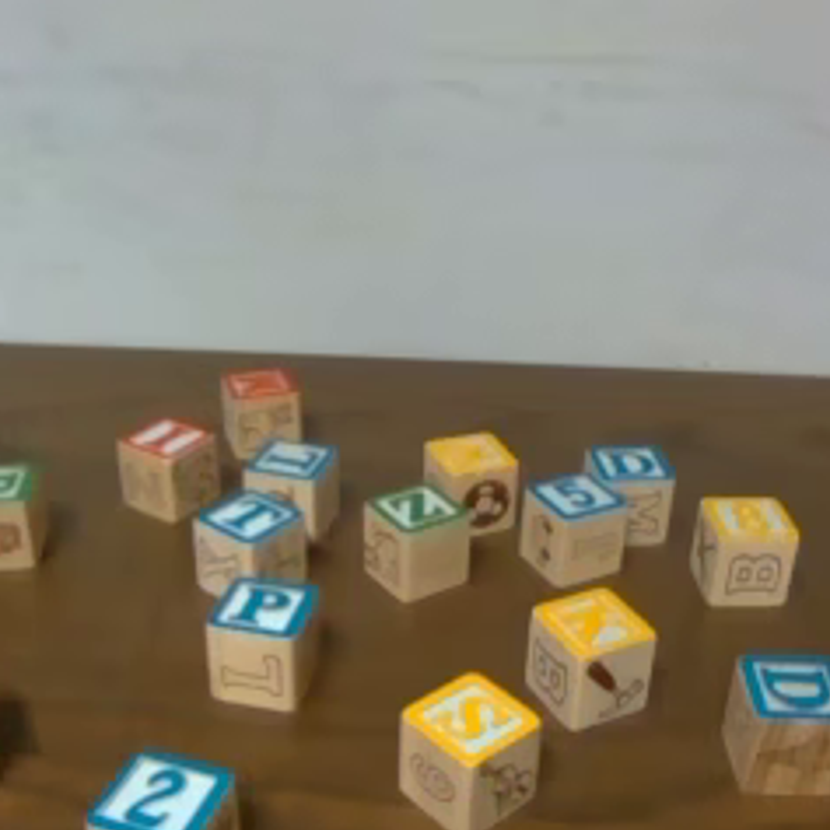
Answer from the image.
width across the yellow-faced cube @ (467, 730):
0.04 m.
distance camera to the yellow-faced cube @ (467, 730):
0.31 m.
